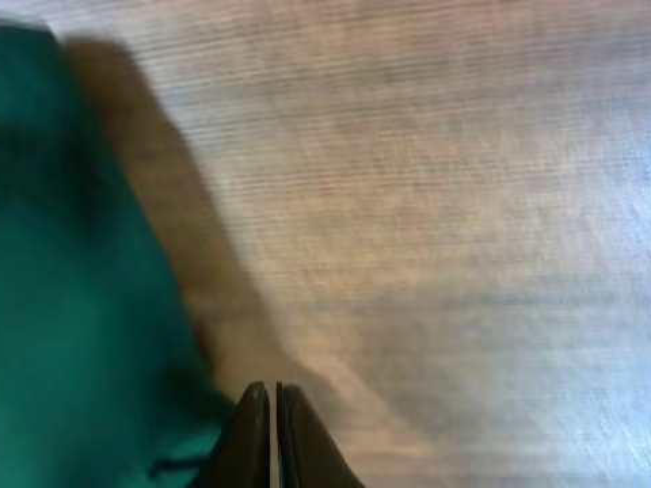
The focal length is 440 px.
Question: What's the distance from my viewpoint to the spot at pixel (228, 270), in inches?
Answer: 4.9 in.

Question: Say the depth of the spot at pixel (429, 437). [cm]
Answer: 13.4 cm.

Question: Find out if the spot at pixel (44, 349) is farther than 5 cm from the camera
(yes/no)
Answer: Yes.

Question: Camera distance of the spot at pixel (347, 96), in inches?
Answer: 4.5 in.

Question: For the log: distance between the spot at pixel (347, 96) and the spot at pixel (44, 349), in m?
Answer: 0.106 m.

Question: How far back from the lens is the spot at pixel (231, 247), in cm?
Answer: 12.4 cm.

